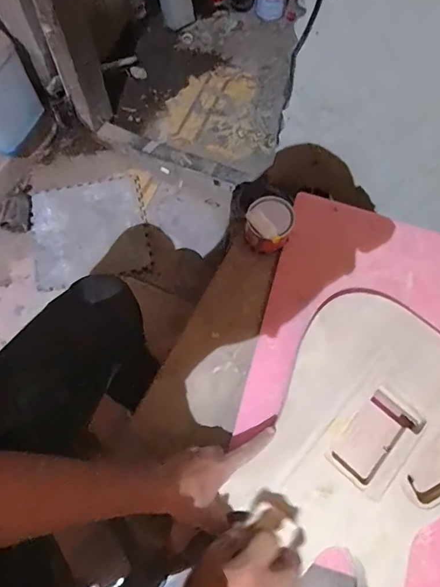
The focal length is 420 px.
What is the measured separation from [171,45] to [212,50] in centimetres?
13.6

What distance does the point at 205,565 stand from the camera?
0.463 m

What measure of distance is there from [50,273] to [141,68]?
709 millimetres

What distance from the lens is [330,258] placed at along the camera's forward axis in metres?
0.697

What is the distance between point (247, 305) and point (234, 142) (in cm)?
75.8

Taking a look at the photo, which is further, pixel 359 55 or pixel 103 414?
pixel 359 55

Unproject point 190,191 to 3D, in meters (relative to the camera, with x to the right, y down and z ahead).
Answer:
(-0.086, -0.292, 1.195)

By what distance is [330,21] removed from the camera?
65.6 centimetres

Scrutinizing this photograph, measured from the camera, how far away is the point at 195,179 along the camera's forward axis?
119.6 cm

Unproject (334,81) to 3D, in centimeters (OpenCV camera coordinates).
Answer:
(21.3, -39.3, 76.2)

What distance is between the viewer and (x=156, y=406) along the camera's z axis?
2.037 ft

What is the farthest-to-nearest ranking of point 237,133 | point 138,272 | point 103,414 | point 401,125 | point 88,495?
point 237,133, point 138,272, point 401,125, point 103,414, point 88,495

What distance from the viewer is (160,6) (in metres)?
1.321

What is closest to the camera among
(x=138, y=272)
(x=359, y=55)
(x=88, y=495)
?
(x=88, y=495)

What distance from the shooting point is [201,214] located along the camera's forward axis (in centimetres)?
116.5

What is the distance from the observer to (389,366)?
580 mm

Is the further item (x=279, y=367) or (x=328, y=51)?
(x=328, y=51)

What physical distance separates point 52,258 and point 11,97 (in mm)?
399

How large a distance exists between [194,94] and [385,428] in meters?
1.163

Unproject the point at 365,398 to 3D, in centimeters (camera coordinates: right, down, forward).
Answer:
(19.7, 14.2, 57.4)

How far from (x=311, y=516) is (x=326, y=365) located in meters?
0.191

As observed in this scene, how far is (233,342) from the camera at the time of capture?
651mm

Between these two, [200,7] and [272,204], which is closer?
[272,204]
